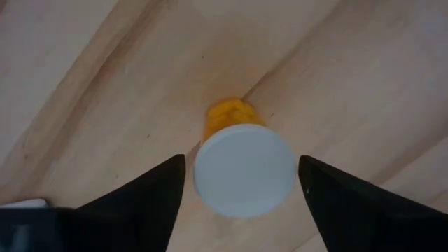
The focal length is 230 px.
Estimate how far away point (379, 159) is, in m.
0.18
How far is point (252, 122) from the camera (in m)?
0.14
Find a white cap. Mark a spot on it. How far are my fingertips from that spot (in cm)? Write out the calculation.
Where the fingertips would meet: at (246, 167), depth ≈ 11.0 cm
White cap: at (246, 159), depth ≈ 9.4 cm
Ahead = object depth - fingertip depth = 9.4 - 11.0 = -1.6 cm
Right of the fingertips ≈ -0.1 cm
Down from the fingertips ≈ -0.6 cm
Straight-line distance = √(ahead² + right² + down²) = √((-1.6)² + (-0.1)² + (-0.6)²) = 1.7 cm
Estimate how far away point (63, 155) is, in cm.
16.0
